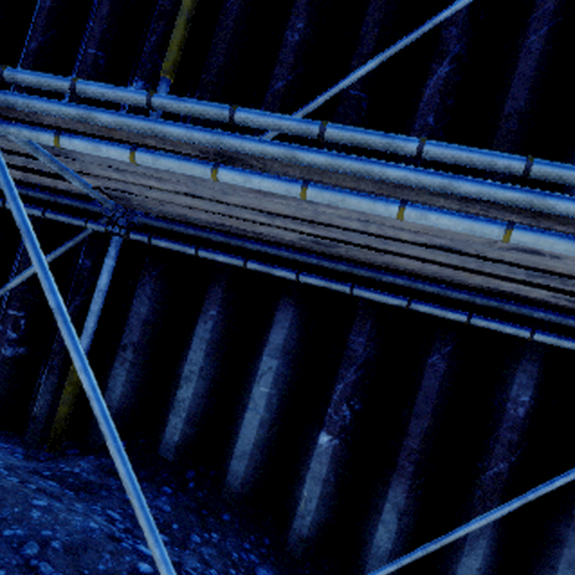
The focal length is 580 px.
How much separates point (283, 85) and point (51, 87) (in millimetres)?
1948

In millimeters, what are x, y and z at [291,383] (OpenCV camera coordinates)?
(21, 642, 3714)

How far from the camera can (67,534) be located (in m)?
2.47

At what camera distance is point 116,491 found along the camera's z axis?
324 cm

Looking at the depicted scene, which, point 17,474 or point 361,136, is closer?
point 361,136

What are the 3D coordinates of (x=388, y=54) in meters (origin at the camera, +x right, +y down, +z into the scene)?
(0.63, -1.41, 3.93)

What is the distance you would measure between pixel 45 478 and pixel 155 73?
9.53 ft

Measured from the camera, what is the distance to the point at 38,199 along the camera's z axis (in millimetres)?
4362

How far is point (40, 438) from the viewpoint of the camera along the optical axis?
3910 millimetres

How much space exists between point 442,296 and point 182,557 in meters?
2.14

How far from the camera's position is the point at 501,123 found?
147 inches

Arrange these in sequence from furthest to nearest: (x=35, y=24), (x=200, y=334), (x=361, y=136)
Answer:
(x=35, y=24)
(x=200, y=334)
(x=361, y=136)

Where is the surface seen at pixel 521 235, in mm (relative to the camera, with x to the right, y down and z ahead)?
(749, -150, 1922)

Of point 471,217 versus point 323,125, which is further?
point 323,125

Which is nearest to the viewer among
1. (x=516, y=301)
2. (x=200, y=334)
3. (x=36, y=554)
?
(x=36, y=554)

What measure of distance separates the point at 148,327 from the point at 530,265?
245 cm

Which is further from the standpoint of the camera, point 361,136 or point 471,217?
point 361,136

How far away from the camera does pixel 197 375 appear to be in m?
3.77

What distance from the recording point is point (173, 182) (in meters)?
3.08

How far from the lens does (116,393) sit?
3.86m

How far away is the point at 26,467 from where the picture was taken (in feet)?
10.8

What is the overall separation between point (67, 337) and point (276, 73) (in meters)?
2.67

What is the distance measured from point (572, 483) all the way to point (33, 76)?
11.0ft
